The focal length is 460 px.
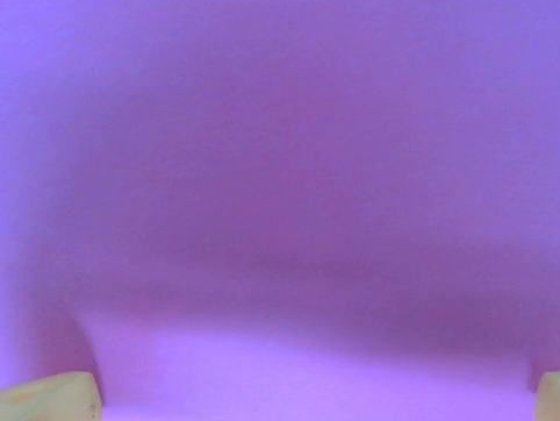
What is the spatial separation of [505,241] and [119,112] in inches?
2.86

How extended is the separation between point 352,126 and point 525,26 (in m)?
0.03

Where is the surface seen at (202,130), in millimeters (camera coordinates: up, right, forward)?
(13, -13, 79)

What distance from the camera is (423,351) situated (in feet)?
0.30

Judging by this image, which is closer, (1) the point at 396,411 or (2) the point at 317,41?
(2) the point at 317,41

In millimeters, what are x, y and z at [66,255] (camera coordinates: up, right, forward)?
(-8, -39, 87)

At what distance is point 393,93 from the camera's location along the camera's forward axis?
0.247 ft

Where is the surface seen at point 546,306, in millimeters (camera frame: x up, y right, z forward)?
(-19, 53, 86)

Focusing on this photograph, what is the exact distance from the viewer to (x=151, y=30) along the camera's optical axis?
0.243 feet

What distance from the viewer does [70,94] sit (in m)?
0.08

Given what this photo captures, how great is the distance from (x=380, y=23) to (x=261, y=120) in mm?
25

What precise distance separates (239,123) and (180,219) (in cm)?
2.1

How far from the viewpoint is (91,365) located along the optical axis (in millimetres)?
95

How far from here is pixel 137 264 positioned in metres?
0.09

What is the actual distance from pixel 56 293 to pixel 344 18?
73mm

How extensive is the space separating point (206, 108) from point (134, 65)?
13 millimetres

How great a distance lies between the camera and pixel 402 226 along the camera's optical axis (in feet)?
0.27

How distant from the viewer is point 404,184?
0.263 feet

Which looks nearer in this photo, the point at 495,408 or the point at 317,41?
the point at 317,41

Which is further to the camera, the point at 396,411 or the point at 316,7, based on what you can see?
the point at 396,411

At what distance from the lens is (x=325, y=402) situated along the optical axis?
3.78 inches
